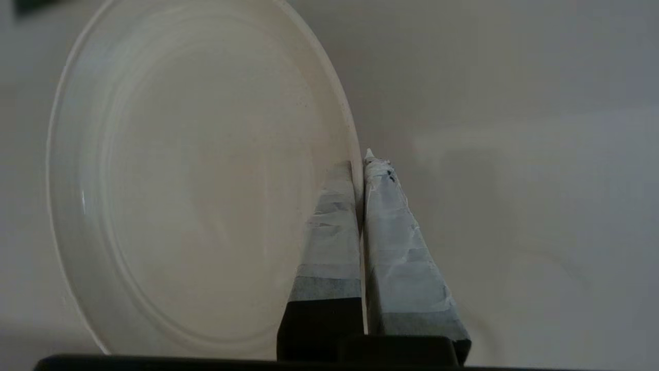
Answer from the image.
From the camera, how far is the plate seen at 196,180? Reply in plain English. Approximately 19.7 centimetres.
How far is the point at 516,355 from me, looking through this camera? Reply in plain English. I'd estimate 15.2 centimetres.
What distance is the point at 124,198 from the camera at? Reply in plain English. Somewhere near 20.5 centimetres.
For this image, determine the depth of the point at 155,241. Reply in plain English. Depth: 20.1 centimetres.
